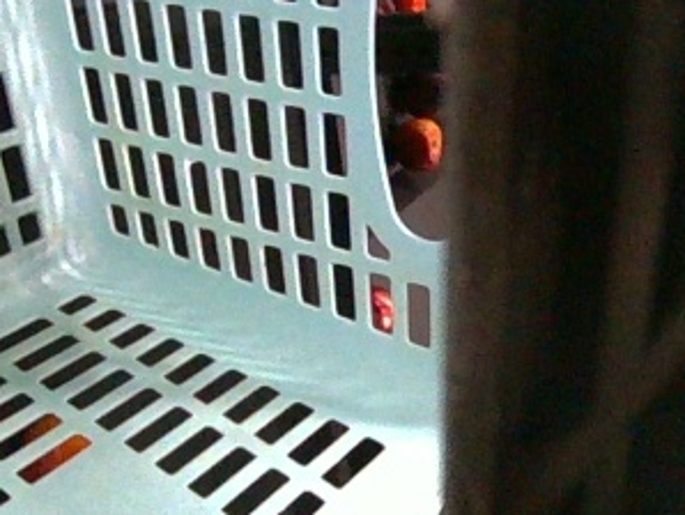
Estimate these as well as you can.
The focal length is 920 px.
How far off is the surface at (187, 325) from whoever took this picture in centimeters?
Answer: 34.4
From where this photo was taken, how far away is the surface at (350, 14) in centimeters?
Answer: 26.1
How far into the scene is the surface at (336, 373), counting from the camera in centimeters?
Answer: 31.6
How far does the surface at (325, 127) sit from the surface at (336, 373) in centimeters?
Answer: 8.5
